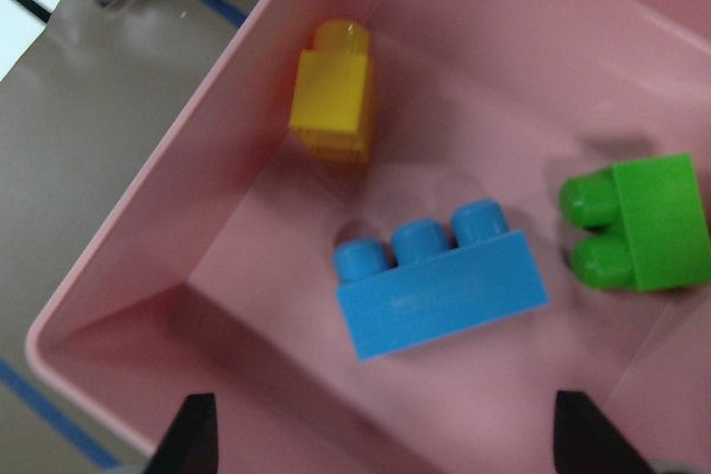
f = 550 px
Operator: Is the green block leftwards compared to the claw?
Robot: no
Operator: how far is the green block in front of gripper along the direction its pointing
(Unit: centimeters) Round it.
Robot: 11
